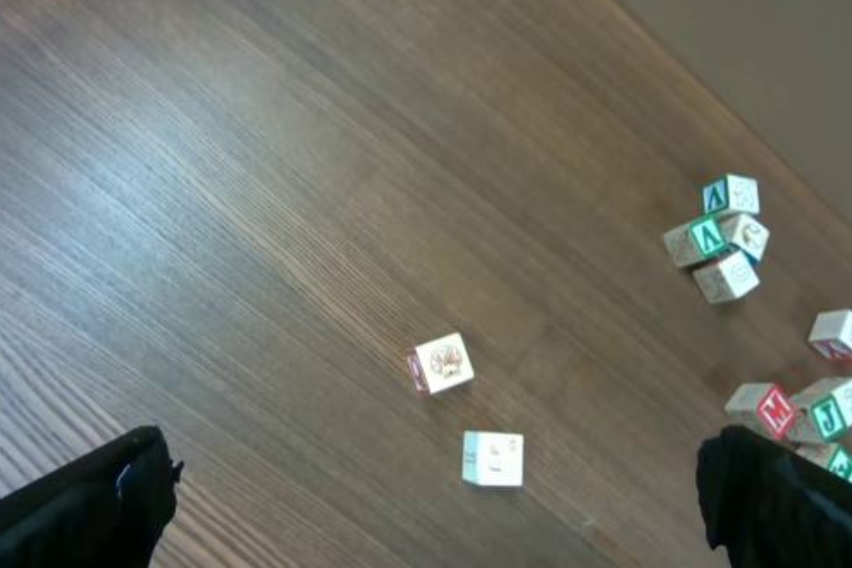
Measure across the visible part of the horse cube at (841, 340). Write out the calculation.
Physical size ≈ 4.0 cm
Endpoints: (841, 310), (841, 358)
Apparent size = 358 - 310 = 48 px
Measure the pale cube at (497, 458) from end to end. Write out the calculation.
Physical size ≈ 3.6 cm
Endpoints: (463, 458), (522, 458)
Apparent size = 522 - 463 = 59 px
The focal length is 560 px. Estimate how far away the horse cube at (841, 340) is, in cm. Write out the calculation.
Depth = focal length · physical size / apparent size = 560 · 4.0 / 48 = 46.7 cm
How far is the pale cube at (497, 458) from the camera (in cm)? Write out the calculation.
Depth = focal length · physical size / apparent size = 560 · 3.6 / 59 = 34.2 cm
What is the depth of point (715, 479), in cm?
9.4
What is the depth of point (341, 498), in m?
0.334
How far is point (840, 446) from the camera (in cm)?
45.9
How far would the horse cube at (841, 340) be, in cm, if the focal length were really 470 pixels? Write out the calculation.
Depth = focal length · physical size / apparent size = 470 · 4.0 / 48 = 39.2 cm
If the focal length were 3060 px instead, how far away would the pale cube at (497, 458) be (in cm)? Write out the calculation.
Depth = focal length · physical size / apparent size = 3060 · 3.6 / 59 = 186.7 cm
